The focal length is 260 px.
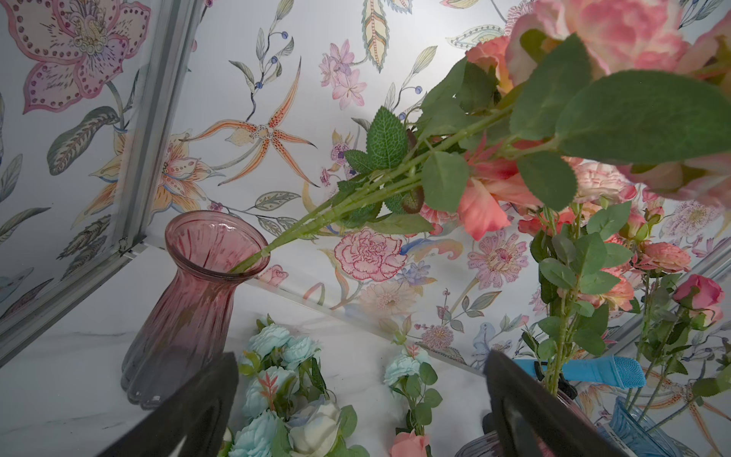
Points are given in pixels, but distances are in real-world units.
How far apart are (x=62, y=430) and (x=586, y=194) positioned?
0.589 meters

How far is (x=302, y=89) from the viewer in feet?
1.410

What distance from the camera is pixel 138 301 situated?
1.265 feet

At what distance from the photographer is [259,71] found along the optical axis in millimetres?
415

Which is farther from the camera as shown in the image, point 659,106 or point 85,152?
point 85,152

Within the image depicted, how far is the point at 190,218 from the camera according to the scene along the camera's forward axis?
0.267m

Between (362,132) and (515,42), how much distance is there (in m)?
0.324

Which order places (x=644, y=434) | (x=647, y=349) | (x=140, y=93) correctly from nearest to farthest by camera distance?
(x=140, y=93)
(x=644, y=434)
(x=647, y=349)

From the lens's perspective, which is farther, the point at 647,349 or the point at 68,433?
the point at 647,349

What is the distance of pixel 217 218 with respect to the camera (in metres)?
0.292

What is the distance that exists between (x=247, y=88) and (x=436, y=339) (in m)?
0.689

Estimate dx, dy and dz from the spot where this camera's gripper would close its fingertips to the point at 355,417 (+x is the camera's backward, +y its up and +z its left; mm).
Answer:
(-263, -204, 9)

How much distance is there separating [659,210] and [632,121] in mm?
716

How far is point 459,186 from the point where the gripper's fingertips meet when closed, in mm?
103

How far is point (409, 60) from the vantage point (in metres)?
0.423

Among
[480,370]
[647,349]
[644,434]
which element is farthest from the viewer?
[480,370]

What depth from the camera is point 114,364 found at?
0.312 m

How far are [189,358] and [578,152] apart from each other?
1.261 ft

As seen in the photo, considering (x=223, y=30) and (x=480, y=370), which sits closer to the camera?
(x=223, y=30)

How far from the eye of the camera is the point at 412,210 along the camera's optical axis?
19.3 centimetres

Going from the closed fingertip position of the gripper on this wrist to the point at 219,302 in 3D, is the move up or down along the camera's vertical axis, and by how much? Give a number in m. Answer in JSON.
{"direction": "down", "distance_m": 0.030}

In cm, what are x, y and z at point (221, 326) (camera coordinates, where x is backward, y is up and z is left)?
(-29.9, -11.3, 16.4)

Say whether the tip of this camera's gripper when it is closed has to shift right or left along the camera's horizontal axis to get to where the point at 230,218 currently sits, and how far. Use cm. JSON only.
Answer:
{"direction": "left", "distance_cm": 15.3}

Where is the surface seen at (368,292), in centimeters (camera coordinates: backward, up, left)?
(-60.8, -15.4, -1.6)

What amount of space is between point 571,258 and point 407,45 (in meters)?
0.372

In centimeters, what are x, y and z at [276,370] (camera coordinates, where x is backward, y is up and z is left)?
(-34.9, -18.8, 11.7)

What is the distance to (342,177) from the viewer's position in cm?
49.5
